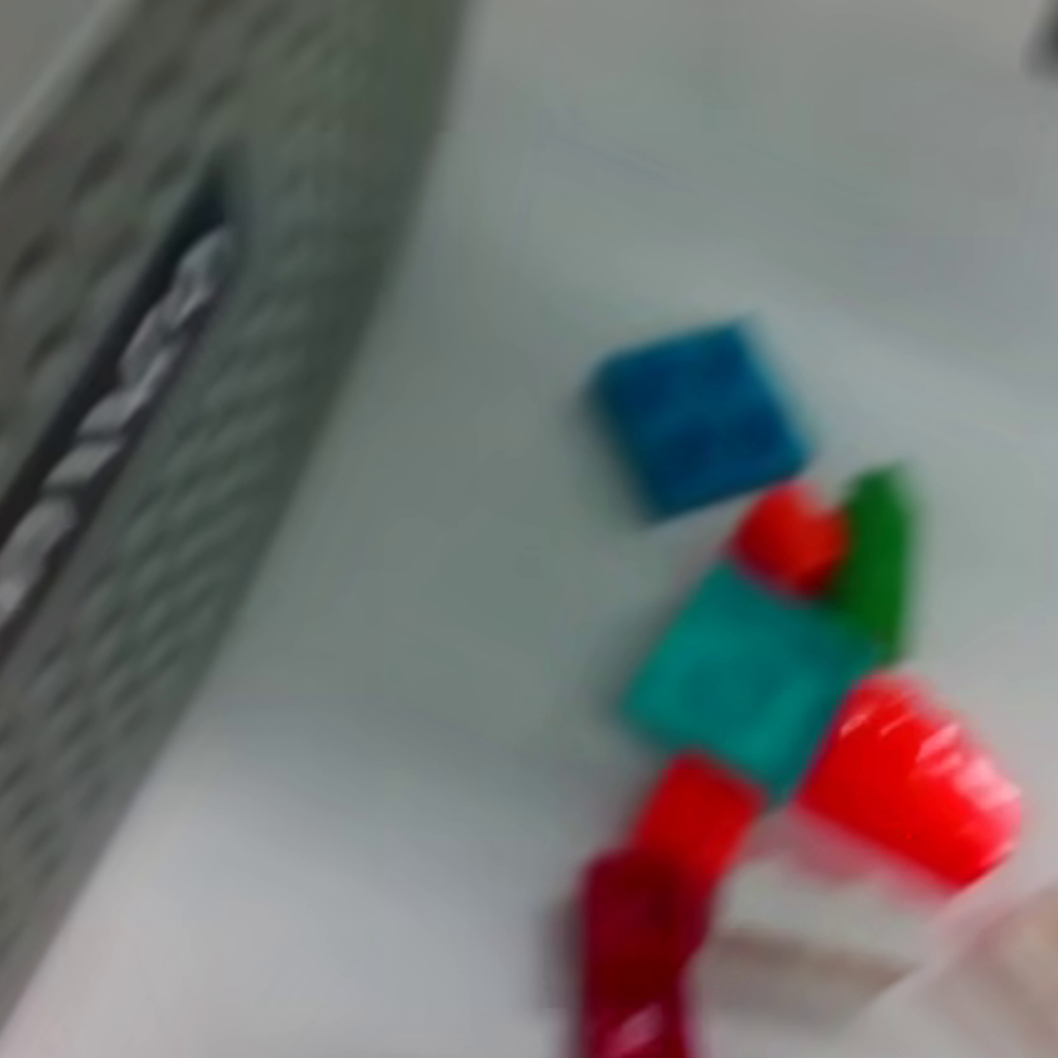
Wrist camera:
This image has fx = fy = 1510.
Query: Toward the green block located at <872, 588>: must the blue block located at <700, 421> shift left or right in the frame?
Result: Right
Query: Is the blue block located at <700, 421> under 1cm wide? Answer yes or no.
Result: No
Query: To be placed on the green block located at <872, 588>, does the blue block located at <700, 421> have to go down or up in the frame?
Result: Down
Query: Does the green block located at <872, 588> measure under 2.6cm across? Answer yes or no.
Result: Yes
